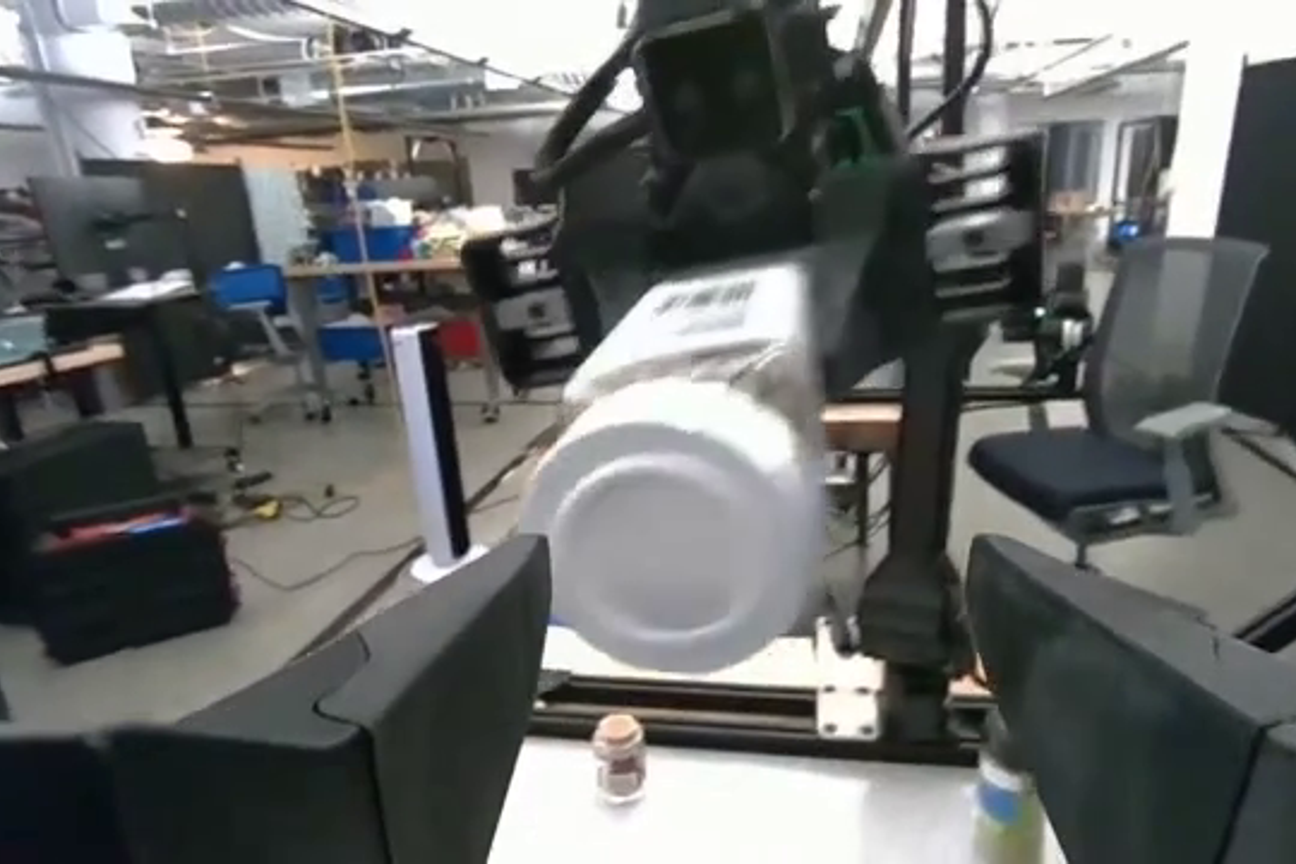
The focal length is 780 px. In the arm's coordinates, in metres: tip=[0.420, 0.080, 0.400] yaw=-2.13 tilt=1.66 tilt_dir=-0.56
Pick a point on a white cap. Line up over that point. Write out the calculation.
White cap: pixel (680, 541)
Going straight down, the gripper lands at: (768, 574)
Offset right in the image ≈ -0.012 m
Offset up in the image ≈ 0.000 m
Image right, in the arm's axes = (cos(yaw), sin(yaw)) = (cos(-2.13), sin(-2.13)) = (-0.531, -0.848)
Image up, in the arm's axes = (-sin(yaw), cos(yaw)) = (0.848, -0.531)
Move = offset right * image right + offset up * image up = -0.012 * (-0.531, -0.848) + 0.000 * (0.848, -0.531) = (0.006, 0.010) m
Goal = tip + move = (0.420, 0.080) + (0.006, 0.010) = (0.426, 0.090) m
Length of the move = sqrt(0.006^2 + 0.010^2) = 0.012 m
Lined up to begin with (within 0.02 m)? 0.012 < 0.02, so yes
